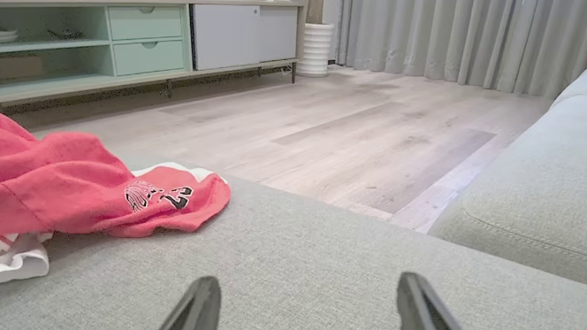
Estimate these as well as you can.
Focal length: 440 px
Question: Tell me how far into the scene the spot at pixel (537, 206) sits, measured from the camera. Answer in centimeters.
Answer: 52.8 centimeters.

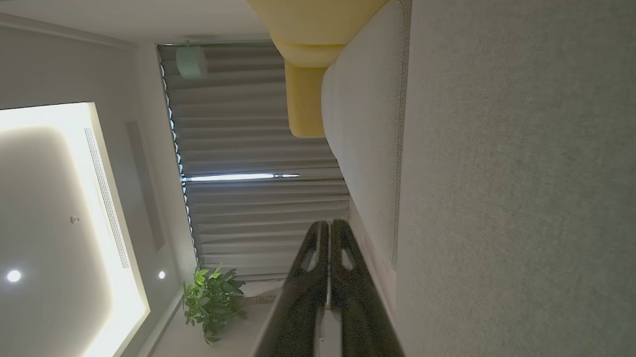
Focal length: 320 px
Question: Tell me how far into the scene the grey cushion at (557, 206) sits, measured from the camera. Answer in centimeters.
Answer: 14.3 centimeters.

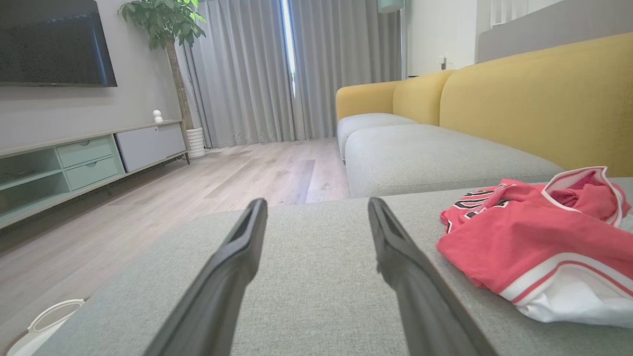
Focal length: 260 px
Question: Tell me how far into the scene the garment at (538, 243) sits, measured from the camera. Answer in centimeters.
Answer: 22.7 centimeters.

